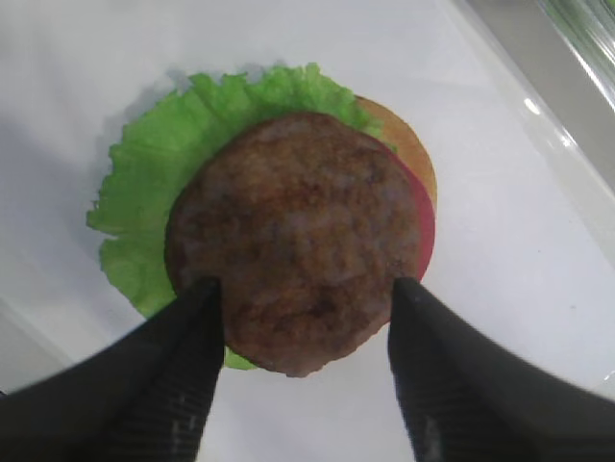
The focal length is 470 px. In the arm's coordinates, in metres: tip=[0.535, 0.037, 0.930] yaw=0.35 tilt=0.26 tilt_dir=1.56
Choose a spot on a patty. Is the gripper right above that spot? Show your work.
Patty: pixel (300, 214)
Going straight down, the gripper lands at: (296, 273)
Offset right in the image ≈ 0.001 m
Offset up in the image ≈ 0.021 m
Image right, in the arm's axes = (cos(yaw), sin(yaw)) = (cos(0.35), sin(0.35)) = (0.939, 0.343)
Image up, in the arm's axes = (-sin(yaw), cos(yaw)) = (-0.343, 0.939)
Move = offset right × image right + offset up × image up = 0.001 × (0.939, 0.343) + 0.021 × (-0.343, 0.939) = (-0.006, 0.020) m
Goal = tip + move = (0.535, 0.037) + (-0.006, 0.020) = (0.529, 0.057) m
Distance to move = √((-0.006)² + 0.020²) = 0.021 m
Lined up (within 0.02 m)? 0.021 ≥ 0.02, so no
